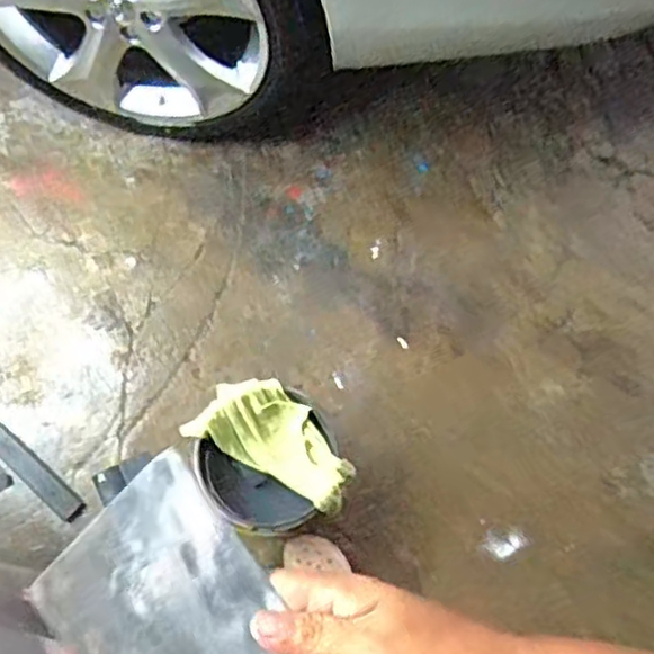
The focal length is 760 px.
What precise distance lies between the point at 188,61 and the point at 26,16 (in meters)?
0.307

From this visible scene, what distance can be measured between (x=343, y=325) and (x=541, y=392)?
1.357 feet

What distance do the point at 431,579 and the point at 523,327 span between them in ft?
1.771

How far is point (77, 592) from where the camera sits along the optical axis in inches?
14.12

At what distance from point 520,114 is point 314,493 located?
1.007 meters

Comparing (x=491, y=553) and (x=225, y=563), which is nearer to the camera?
(x=225, y=563)

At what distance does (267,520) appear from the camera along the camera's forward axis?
1200mm

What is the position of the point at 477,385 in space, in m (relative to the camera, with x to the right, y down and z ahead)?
(0.299, 0.119, 1.554)

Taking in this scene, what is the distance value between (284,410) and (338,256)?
0.454 metres

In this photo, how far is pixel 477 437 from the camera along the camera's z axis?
1.519 m

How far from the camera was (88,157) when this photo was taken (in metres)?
1.636

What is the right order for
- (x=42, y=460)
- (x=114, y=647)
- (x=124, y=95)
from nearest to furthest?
(x=114, y=647) → (x=42, y=460) → (x=124, y=95)

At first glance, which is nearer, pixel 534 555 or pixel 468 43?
pixel 534 555

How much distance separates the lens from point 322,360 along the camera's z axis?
4.978ft

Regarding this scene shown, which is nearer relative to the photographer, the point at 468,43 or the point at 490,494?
the point at 490,494

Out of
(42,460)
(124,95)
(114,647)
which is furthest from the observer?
(124,95)

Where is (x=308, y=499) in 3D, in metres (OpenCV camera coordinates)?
(-0.029, 0.273, 1.199)

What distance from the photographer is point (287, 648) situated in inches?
14.12

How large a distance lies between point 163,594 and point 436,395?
1.197 metres

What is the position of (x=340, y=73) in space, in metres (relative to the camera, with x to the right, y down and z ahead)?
(0.026, -0.538, 1.667)

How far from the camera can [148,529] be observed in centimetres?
37.2

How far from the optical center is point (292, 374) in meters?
1.510

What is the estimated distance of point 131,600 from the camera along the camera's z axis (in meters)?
0.365
